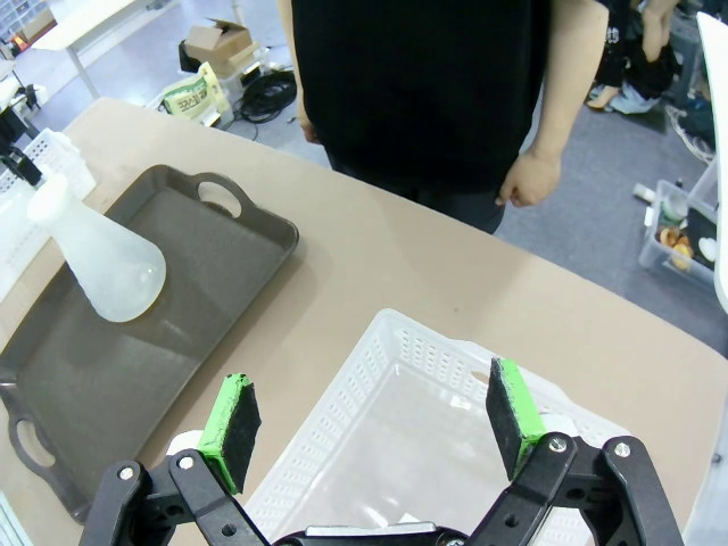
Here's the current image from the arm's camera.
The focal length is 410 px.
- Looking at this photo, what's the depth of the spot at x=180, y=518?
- That's 8.6 cm.
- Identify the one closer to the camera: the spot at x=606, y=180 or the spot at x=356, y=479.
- The spot at x=356, y=479 is closer.
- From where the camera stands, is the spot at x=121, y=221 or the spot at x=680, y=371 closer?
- The nearer one is the spot at x=680, y=371.
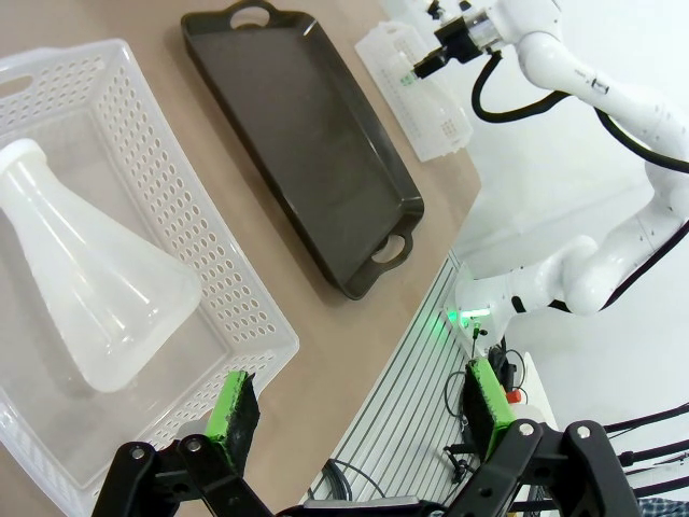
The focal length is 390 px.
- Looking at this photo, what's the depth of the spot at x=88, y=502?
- That's 18.8 cm.
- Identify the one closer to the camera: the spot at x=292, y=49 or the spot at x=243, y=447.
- The spot at x=243, y=447 is closer.
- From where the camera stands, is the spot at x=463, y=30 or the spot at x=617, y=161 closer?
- The nearer one is the spot at x=463, y=30.
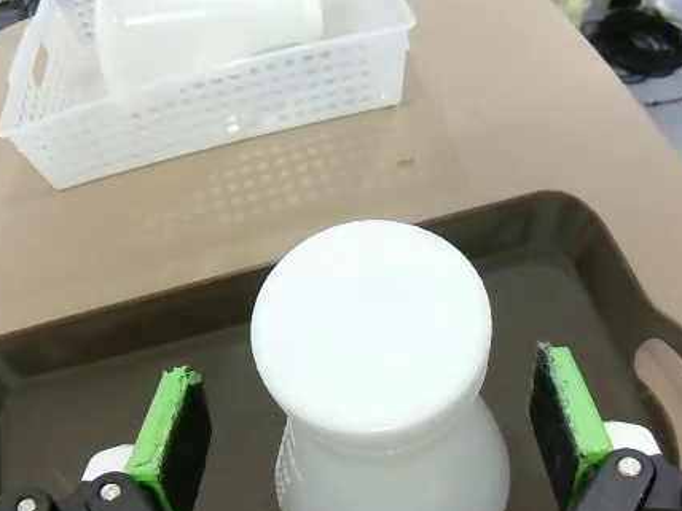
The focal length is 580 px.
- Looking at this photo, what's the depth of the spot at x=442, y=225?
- That's 31.0 cm.
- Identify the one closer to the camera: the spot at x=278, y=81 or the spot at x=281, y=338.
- The spot at x=281, y=338 is closer.
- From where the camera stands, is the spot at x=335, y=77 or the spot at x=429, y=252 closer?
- The nearer one is the spot at x=429, y=252.
